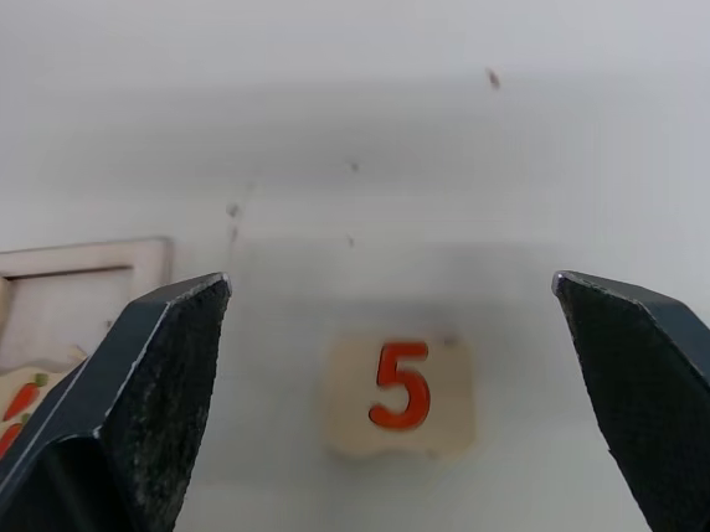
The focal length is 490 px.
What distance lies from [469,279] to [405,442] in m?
0.047

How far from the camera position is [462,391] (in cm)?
12.2

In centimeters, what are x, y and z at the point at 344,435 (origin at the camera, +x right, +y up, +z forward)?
(-0.3, -4.2, 11.8)

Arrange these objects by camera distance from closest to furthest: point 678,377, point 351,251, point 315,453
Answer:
1. point 678,377
2. point 315,453
3. point 351,251

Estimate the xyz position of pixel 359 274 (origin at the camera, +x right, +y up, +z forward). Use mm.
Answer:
(1, -3, 139)

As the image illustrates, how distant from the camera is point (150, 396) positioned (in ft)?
0.210

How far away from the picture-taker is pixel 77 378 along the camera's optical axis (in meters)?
0.060

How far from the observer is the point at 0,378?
127mm

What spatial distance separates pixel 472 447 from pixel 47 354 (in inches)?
4.53

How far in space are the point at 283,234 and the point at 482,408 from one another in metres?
0.074

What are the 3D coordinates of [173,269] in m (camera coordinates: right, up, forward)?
(-0.054, -0.001, 0.142)

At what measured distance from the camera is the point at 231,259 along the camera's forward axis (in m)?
0.143

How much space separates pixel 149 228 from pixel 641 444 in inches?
5.38

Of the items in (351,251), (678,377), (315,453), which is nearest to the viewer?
(678,377)

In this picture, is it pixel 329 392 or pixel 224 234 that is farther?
pixel 224 234

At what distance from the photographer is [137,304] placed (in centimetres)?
7.3

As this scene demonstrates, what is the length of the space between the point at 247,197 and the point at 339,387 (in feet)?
0.219

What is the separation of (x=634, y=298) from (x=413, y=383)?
0.199 feet

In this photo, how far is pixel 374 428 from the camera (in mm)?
119

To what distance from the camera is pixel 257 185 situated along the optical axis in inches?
6.07

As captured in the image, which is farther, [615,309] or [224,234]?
[224,234]

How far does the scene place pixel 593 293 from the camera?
0.286 ft
